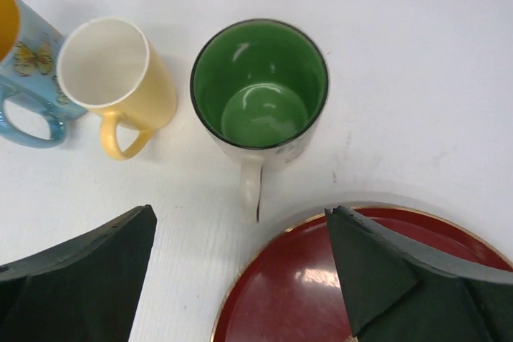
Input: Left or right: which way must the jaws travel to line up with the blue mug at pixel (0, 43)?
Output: Left.
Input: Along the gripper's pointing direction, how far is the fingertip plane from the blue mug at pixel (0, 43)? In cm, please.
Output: 19.3 centimetres.
